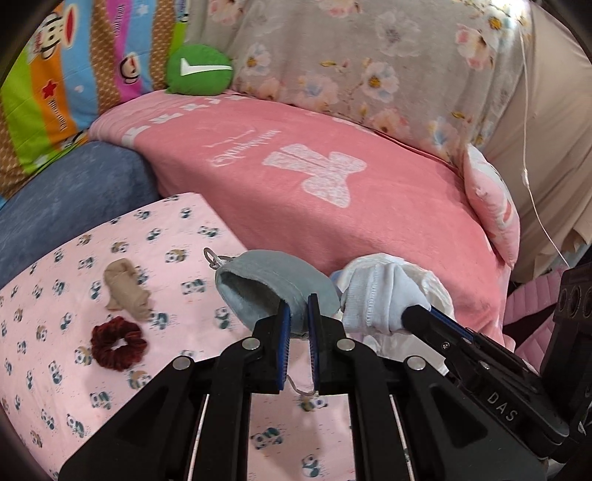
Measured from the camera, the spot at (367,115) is 0.837 m away.
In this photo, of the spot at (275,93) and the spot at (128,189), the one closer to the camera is the spot at (128,189).
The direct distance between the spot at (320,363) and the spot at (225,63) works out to 1.269 m.
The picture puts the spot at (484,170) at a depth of 0.559 m.
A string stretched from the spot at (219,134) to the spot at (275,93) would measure 0.567 m.
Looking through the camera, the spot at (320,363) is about 0.070 m away.
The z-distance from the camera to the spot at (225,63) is 0.833 m.
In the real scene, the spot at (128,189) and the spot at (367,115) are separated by 0.939 m, point to point.
